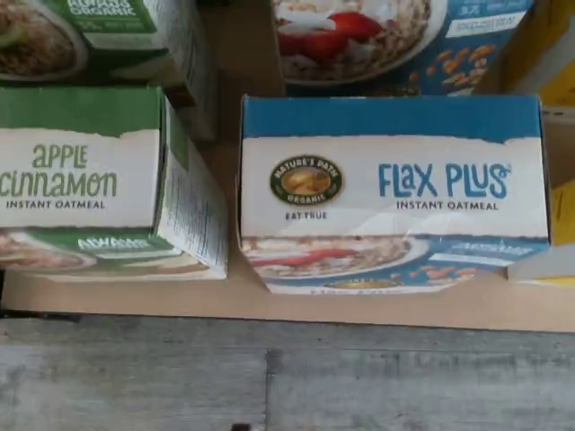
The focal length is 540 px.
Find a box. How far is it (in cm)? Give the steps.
Position in the image: (375, 195)
Endpoints: (239, 196), (546, 193)
Size in pixels = sqrt((546 - 239)^2 + (196 - 193)^2) = 307 px
Real size: about 12.2 cm
Depth = focal length * real size / size in pixels = 540 * 12.2 / 307 = 21.5 cm
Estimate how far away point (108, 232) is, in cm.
21.9
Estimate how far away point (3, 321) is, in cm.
50.1
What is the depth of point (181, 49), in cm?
31.6
